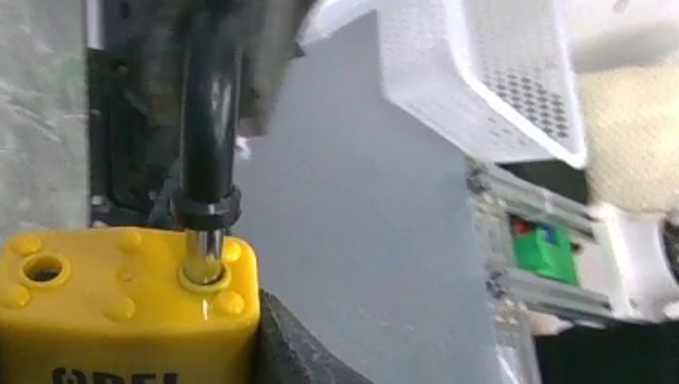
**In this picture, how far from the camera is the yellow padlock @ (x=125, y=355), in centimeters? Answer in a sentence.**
Measured from the camera, the yellow padlock @ (x=125, y=355) is 11.8 centimetres away.

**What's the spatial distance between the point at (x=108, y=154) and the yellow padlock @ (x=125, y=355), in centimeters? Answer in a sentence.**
Taking depth into account, the point at (x=108, y=154) and the yellow padlock @ (x=125, y=355) are 42.7 centimetres apart.

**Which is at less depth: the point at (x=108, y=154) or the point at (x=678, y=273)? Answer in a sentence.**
Looking at the point at (x=108, y=154) and the point at (x=678, y=273), what sits nearer the lens is the point at (x=108, y=154).

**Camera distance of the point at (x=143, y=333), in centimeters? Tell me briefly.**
The point at (x=143, y=333) is at a depth of 11.8 centimetres.

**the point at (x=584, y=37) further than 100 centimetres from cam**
Yes.

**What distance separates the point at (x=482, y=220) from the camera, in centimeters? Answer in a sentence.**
The picture puts the point at (x=482, y=220) at a depth of 92.9 centimetres.

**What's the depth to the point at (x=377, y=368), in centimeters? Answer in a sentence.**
Seen from the camera, the point at (x=377, y=368) lies at a depth of 69.8 centimetres.

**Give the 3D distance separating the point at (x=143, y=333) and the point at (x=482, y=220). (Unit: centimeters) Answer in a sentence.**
From the point at (x=143, y=333) to the point at (x=482, y=220) it is 83.1 centimetres.

